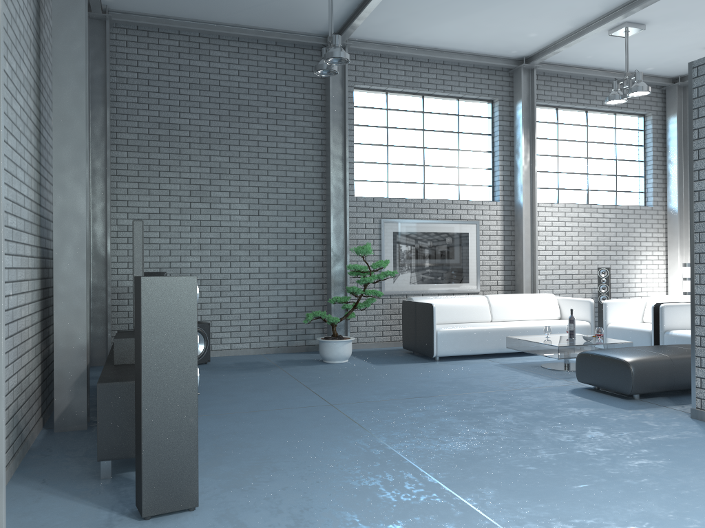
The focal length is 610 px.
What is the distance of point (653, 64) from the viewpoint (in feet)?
29.2

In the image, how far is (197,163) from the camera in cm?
738

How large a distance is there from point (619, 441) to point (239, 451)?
2.30 metres

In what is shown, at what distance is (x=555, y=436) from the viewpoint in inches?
151

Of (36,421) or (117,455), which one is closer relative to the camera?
(117,455)

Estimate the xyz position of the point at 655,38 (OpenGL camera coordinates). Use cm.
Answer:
(390, 291, -786)

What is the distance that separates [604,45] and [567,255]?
2.96 meters

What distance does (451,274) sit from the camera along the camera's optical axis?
847 cm

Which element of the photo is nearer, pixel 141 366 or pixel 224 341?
pixel 141 366

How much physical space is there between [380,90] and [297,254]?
2556 mm

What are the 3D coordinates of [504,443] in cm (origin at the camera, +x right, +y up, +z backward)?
(92, -109, -371)

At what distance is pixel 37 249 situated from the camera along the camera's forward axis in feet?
13.3

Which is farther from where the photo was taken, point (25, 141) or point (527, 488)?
point (25, 141)

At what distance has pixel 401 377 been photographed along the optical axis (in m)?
5.93

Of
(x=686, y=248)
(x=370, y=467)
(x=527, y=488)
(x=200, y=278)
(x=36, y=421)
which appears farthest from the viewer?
(x=686, y=248)

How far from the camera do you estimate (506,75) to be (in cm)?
880

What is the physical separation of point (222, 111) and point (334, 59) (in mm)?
1942

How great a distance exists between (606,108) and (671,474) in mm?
7569

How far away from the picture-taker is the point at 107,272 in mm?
6765

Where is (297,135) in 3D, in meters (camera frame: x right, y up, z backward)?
(-0.71, 1.64, -7.79)

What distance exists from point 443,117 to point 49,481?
23.0 ft

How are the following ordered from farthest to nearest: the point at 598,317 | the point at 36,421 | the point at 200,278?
the point at 598,317 → the point at 200,278 → the point at 36,421

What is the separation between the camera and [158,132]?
724 cm
